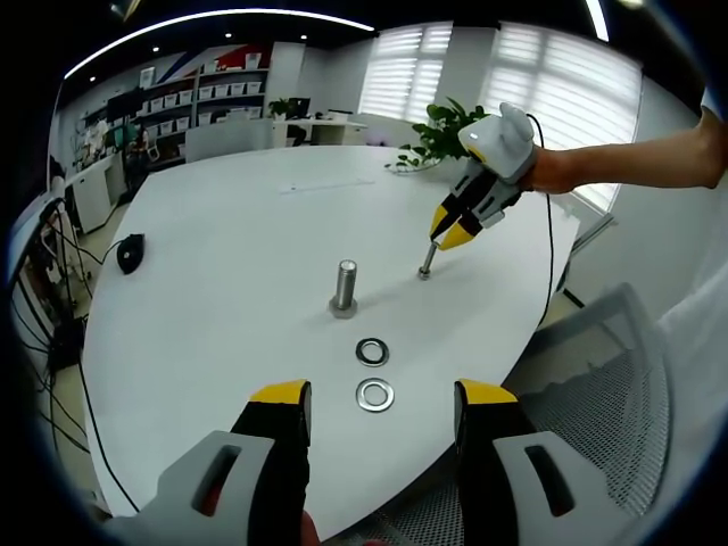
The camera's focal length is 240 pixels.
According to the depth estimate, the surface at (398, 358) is 9.7 inches from the camera.
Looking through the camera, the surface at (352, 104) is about 134.2 inches away.
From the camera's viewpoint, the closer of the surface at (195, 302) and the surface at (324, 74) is the surface at (195, 302).
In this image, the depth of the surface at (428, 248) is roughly 17.1 inches.
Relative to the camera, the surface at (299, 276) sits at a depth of 12.4 inches.
